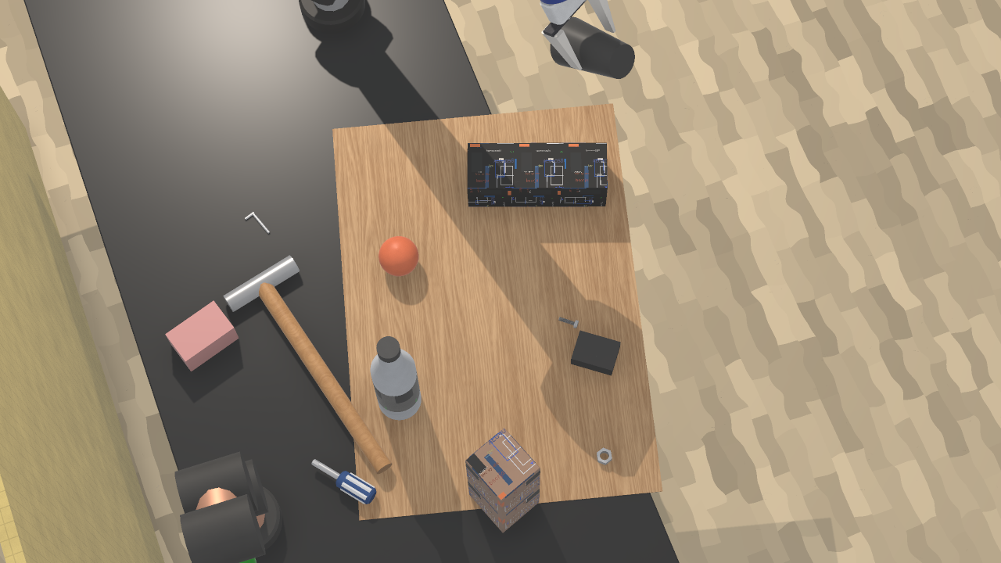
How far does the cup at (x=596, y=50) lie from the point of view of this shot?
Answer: 2.44m
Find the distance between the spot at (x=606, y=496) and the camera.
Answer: 2.51m
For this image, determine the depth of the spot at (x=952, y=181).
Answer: 3.42m
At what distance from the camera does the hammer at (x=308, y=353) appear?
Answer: 2.56m
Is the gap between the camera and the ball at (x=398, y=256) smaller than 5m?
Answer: yes
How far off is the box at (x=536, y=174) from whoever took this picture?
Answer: 2.60m
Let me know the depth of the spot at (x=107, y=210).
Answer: 2.67m
